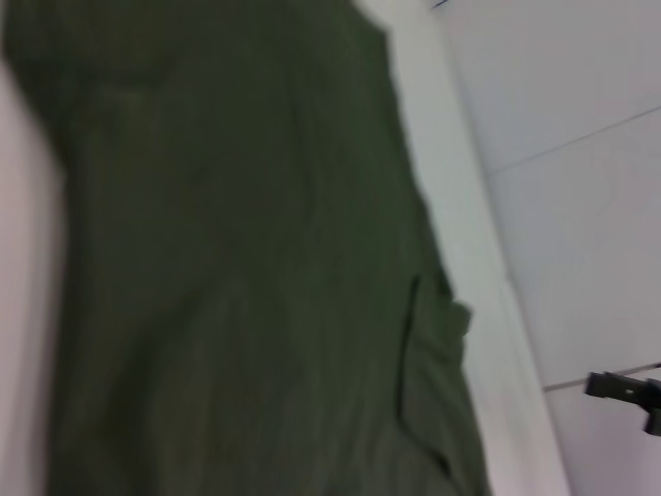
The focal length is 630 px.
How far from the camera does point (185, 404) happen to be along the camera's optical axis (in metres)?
0.29

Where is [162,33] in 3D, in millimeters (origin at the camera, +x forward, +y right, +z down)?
(385, -98, -132)

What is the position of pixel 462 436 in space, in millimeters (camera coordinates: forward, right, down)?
(561, 123, 165)

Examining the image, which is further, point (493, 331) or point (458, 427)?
point (493, 331)

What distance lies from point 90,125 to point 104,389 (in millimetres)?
126

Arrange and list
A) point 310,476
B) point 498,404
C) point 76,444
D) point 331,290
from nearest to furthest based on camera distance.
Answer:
point 76,444 < point 310,476 < point 331,290 < point 498,404

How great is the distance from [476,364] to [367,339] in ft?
0.86

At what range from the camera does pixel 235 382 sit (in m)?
0.33

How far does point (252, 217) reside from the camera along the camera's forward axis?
0.40 m

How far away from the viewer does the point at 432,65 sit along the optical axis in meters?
1.03

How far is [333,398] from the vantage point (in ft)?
1.35

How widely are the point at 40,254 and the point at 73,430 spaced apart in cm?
7.2

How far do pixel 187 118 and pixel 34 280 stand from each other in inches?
6.15

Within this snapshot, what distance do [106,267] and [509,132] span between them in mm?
907

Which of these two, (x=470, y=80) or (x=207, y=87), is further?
(x=470, y=80)

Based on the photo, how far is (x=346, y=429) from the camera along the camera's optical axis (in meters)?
0.41

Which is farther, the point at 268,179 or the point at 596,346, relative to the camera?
the point at 596,346

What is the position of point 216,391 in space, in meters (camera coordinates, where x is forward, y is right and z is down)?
(0.313, -0.053, 0.069)

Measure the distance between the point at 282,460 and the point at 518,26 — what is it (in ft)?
3.21

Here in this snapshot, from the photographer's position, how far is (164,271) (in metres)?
0.31

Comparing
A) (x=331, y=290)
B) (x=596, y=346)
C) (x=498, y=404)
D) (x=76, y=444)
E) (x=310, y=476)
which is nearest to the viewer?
(x=76, y=444)

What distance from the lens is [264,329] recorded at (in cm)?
36.9

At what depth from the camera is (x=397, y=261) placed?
0.58 metres
